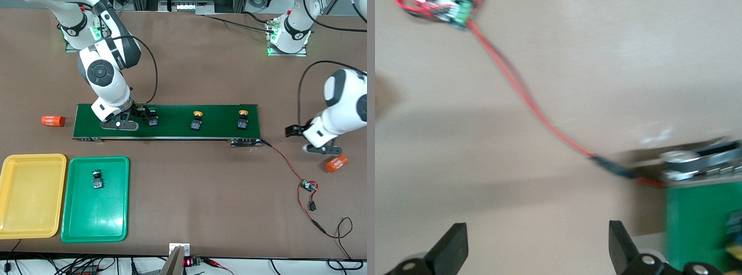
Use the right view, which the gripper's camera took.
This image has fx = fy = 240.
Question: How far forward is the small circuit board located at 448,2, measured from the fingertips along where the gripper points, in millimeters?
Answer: About 72 mm along the axis.

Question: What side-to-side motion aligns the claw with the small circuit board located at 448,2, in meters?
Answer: My estimate is 0.088 m to the left.

